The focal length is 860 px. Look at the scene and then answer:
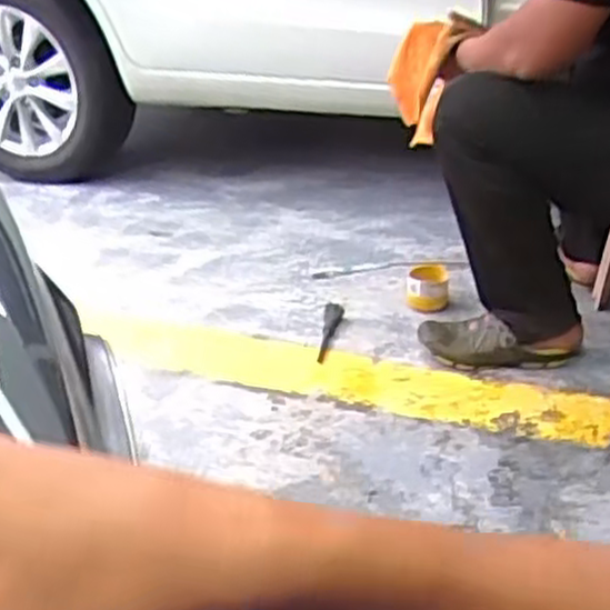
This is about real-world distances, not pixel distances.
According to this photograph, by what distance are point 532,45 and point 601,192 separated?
284 millimetres

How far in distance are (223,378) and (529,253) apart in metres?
0.586

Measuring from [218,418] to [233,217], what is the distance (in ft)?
2.878

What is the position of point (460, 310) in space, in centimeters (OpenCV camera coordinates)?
(33.0, 1.2, 181.5)

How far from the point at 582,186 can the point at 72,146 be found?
1.589 m

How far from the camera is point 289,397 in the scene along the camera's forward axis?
149.3cm

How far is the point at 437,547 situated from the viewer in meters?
0.312

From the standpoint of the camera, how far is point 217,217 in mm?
2243

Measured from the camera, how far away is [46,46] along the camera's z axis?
2220mm

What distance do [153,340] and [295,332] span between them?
0.898ft

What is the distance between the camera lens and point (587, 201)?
1515mm

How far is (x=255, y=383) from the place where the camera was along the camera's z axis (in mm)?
1533

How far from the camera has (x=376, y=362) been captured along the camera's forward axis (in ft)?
5.224

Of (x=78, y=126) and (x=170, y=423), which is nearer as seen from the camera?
(x=170, y=423)

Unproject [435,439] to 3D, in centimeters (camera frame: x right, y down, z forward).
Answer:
(20.9, 21.6, 136.8)

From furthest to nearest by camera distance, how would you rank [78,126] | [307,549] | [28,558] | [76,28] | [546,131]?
[78,126], [76,28], [546,131], [307,549], [28,558]

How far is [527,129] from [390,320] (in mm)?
507

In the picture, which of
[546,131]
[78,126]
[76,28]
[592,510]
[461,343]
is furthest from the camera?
[78,126]

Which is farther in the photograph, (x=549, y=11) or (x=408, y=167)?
(x=408, y=167)

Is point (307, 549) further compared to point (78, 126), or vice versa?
point (78, 126)

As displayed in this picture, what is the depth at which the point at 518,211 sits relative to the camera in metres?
1.448

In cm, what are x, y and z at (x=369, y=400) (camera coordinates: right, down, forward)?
(11.2, 16.6, 148.4)

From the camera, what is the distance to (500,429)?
138.0cm
